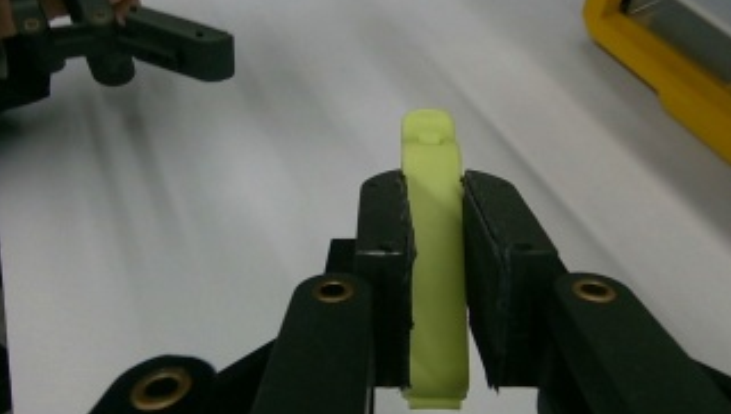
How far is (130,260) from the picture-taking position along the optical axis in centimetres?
26.6

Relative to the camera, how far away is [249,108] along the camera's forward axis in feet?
1.033

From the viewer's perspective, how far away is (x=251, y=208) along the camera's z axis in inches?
10.82

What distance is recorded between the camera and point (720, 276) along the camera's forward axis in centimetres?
22.4

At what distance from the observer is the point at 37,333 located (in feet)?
0.823

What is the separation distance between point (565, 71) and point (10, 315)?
0.337 m

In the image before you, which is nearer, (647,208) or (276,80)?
(647,208)

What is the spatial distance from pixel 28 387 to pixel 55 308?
3.8 centimetres

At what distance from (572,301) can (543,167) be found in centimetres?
21.7

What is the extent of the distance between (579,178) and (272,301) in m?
0.172

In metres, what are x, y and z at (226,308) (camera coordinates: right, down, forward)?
(-0.067, 0.049, 0.246)

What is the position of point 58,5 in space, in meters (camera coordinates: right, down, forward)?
(-0.125, -0.082, 0.203)

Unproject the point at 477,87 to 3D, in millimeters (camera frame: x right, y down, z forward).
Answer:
(70, -75, 303)

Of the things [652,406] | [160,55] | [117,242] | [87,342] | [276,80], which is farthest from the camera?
[276,80]

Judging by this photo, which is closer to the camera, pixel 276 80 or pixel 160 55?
pixel 160 55

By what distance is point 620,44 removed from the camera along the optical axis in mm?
284

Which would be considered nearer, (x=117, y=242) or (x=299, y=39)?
(x=117, y=242)

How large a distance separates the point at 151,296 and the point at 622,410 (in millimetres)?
245

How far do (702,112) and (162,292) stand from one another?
0.974 ft

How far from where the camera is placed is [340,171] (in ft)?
0.921

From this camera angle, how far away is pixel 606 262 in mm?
234

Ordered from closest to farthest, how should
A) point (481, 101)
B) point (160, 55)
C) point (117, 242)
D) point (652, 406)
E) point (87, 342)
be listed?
point (652, 406) → point (160, 55) → point (87, 342) → point (117, 242) → point (481, 101)

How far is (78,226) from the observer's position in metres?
0.282
